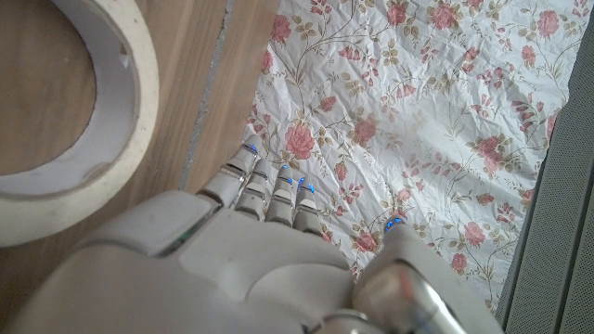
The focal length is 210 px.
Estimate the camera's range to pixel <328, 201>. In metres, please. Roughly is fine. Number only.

0.54

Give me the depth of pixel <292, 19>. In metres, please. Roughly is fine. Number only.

0.52

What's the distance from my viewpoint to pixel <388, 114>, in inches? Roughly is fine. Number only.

21

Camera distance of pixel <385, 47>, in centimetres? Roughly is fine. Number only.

54

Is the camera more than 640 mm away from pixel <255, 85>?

Nope.

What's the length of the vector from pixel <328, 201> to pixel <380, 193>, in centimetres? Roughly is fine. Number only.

14

